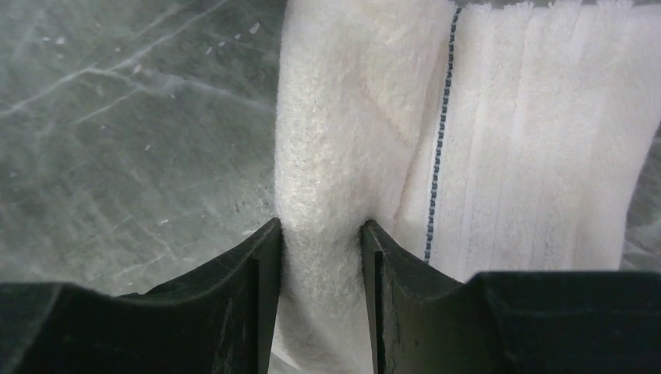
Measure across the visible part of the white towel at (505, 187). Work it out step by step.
Physical size ≈ 14.5 cm
Edges: (275, 186), (633, 188)
Size in pixels = √((633 − 275)² + (188 − 186)²) = 358 px
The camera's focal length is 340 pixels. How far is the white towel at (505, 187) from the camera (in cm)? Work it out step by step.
Depth = focal length × physical size / size in pixels = 340 × 14.5 / 358 = 13.8 cm
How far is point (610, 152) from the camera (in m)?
0.13
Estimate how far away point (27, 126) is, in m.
0.23
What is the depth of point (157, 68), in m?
0.20
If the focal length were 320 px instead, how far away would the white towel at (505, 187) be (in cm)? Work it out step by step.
Depth = focal length × physical size / size in pixels = 320 × 14.5 / 358 = 13.0 cm
